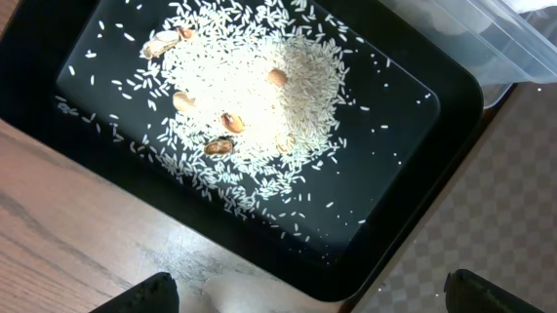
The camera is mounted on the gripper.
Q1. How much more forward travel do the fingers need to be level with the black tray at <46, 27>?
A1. 143mm.

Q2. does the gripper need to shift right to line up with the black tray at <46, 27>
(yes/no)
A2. No.

